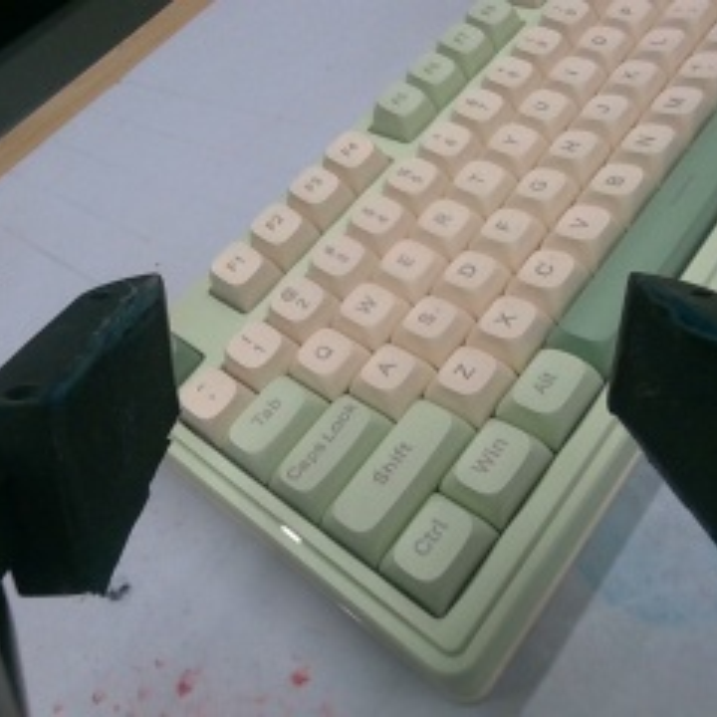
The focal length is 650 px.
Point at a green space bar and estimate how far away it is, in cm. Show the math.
Location: (661, 240)
Endpoints: (652, 199), (703, 235)
Apparent size = √((703 - 652)² + (235 - 199)²) = 62 px
Physical size ≈ 1.7 cm
Distance = focal length × physical size / apparent size = 650 × 1.7 / 62 = 17.8 cm
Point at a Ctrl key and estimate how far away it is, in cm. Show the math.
Location: (443, 545)
Endpoints: (409, 594), (468, 511)
Apparent size = √((468 - 409)² + (594 - 511)²) = 102 px
Physical size ≈ 2.2 cm
Distance = focal length × physical size / apparent size = 650 × 2.2 / 102 = 14.0 cm
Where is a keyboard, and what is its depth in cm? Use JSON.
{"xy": [596, 141], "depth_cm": 19.8}
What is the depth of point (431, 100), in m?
0.232
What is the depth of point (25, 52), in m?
1.475
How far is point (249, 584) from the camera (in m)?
0.181
